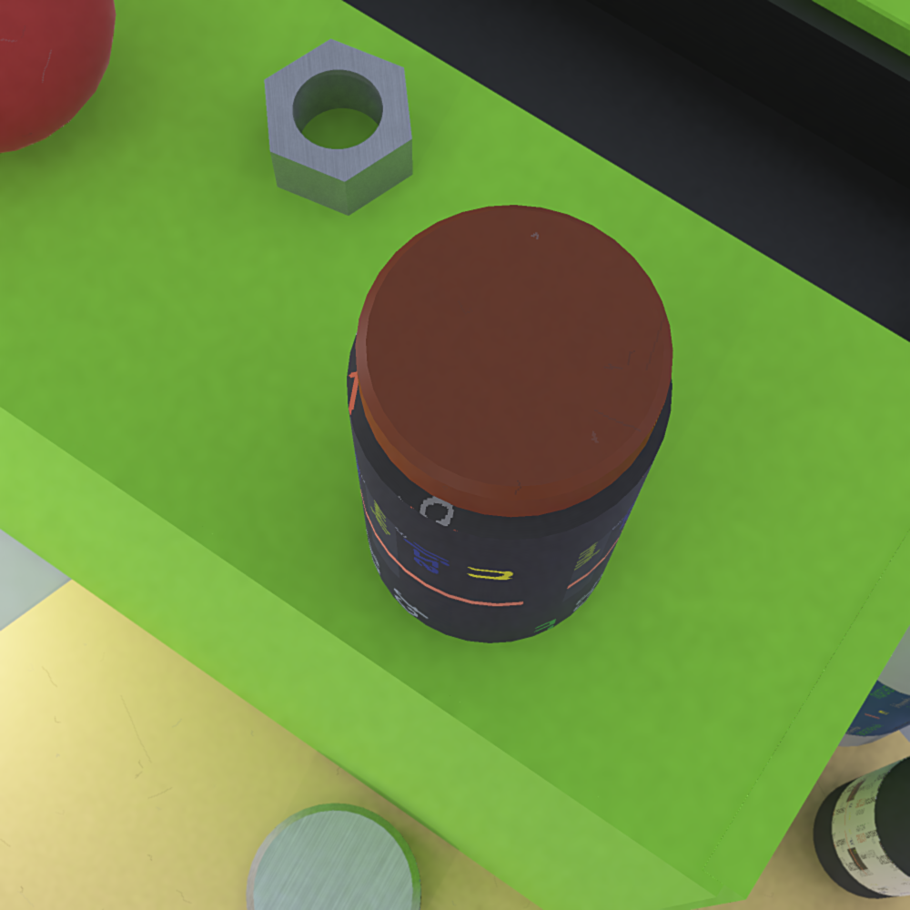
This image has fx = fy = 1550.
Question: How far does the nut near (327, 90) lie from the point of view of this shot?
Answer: 17.1 in.

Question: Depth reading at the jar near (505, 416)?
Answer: 11.1 in.

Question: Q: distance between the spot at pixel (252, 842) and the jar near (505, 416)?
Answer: 22.0 in.

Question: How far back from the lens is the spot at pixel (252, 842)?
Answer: 31.0 in.

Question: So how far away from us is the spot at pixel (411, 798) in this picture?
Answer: 27.2 in.

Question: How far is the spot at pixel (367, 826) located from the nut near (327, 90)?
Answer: 16.9 in.

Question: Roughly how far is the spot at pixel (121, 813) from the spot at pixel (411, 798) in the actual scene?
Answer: 7.3 in.

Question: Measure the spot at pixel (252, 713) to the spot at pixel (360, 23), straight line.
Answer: 17.6 in.

